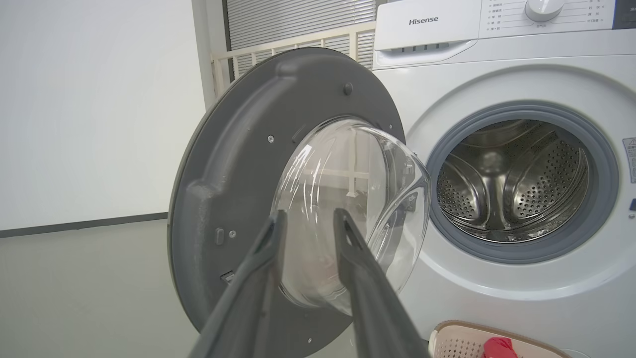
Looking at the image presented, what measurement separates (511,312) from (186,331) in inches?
31.41

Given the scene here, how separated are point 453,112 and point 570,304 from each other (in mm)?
462

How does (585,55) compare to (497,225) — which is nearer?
(585,55)

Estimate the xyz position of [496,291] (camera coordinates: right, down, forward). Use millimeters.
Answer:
(408, 232, 544)

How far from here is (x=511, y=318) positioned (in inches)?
21.14

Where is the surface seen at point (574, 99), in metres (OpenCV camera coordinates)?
(0.440, -0.159, 0.394)

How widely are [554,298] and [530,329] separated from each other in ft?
0.326

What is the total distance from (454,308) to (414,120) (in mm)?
490

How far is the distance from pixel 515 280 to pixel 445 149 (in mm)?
333

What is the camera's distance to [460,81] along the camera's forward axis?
0.473 m

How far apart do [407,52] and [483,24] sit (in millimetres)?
140

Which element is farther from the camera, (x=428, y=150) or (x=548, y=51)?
(x=428, y=150)

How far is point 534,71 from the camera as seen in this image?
1.354ft

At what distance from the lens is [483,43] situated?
0.436m

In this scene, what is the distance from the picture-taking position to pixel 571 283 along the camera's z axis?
0.468 meters

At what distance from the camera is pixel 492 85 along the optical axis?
45.3 cm

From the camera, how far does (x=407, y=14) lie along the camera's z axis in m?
0.492

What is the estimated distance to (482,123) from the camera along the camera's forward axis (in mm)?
473

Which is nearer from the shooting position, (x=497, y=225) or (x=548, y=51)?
(x=548, y=51)

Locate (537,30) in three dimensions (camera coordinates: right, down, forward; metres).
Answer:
(0.373, -0.277, 0.390)

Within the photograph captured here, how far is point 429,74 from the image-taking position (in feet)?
1.623
